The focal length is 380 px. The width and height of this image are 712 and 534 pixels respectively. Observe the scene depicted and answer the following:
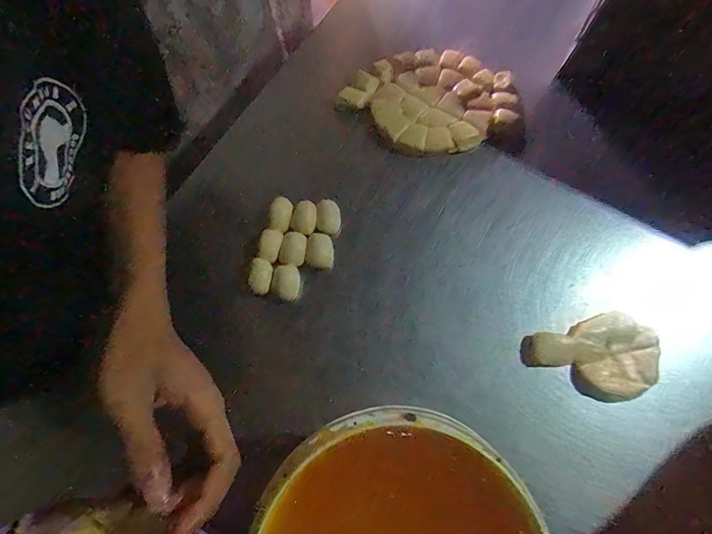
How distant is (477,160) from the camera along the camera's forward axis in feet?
1.772

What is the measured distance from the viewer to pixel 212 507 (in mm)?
215

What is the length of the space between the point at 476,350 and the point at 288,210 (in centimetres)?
30.4

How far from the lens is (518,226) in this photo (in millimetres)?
520

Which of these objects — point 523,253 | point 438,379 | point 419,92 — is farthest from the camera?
point 419,92

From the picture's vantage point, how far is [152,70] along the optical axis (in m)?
0.408

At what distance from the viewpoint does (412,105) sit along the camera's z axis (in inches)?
21.86

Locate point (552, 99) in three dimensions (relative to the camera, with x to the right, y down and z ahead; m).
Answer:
(0.312, -0.265, 0.599)

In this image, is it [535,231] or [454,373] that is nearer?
[454,373]

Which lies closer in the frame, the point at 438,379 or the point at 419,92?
the point at 438,379

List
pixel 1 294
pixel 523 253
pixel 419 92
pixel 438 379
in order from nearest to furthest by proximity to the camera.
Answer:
pixel 1 294, pixel 438 379, pixel 523 253, pixel 419 92

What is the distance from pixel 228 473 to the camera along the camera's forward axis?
0.738 feet

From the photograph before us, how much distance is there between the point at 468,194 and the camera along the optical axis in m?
0.539

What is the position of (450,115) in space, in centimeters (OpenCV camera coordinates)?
(13.9, -22.1, 55.3)

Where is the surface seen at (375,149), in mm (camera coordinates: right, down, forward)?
(29, -174, 560)

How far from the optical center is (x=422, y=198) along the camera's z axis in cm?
55.0

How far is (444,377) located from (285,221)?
0.286 meters

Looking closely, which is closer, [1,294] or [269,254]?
[1,294]

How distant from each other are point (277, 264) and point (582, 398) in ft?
1.339

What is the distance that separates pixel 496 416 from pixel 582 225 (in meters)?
0.281

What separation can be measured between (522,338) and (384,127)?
0.350 meters

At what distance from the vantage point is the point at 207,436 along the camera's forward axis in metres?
0.232

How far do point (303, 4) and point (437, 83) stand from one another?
802mm
